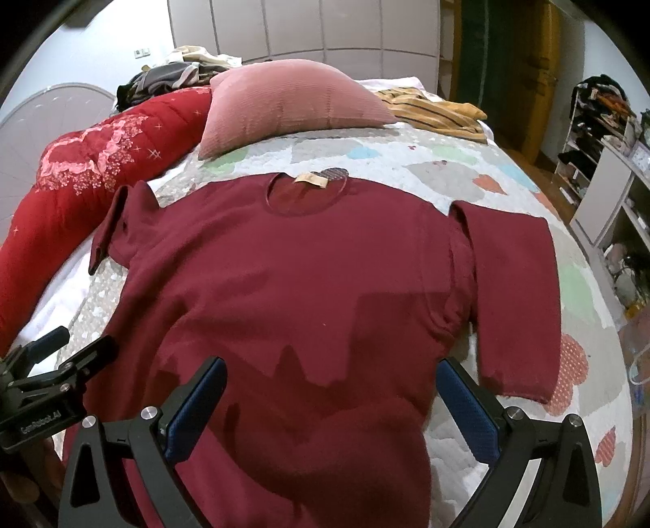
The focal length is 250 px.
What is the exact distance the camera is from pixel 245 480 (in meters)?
0.115

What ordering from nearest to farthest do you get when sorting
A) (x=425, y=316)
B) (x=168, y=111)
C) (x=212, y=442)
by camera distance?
(x=212, y=442)
(x=425, y=316)
(x=168, y=111)

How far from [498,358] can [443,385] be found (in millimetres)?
95

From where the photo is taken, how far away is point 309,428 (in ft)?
0.465

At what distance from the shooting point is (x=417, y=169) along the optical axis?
0.337 metres

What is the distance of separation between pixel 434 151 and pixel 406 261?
309mm

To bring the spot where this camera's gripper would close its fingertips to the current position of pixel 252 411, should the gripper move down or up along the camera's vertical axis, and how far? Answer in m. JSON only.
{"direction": "down", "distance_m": 0.045}

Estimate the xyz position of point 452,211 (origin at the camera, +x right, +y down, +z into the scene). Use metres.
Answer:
(0.144, -0.088, 0.252)

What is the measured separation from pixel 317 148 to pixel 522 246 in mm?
358

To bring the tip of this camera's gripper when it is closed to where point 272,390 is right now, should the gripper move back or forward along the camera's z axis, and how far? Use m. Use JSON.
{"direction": "forward", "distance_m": 0.031}

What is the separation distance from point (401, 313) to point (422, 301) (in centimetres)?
2.3

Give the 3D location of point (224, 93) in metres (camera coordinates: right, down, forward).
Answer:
(-0.223, -0.426, 0.389)

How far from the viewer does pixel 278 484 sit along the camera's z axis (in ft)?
0.366

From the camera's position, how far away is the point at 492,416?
0.061 meters

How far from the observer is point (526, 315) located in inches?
6.40

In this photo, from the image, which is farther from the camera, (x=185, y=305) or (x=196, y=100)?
(x=196, y=100)

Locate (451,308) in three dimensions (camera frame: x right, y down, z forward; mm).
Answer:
(96, 15, 176)

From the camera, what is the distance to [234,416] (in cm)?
14.3

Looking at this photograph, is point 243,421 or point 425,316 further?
point 425,316

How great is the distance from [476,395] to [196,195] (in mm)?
411

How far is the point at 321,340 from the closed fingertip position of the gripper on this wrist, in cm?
5.3

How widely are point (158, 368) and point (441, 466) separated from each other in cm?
21.9

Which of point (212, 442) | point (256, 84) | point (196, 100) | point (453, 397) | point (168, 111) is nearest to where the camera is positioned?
point (453, 397)

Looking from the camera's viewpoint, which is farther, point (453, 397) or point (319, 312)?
point (319, 312)

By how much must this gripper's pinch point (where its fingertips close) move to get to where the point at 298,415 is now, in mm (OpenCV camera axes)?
(-20, 47, 20)

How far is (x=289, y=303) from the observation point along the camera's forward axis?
0.664 feet

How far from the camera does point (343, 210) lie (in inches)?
10.86
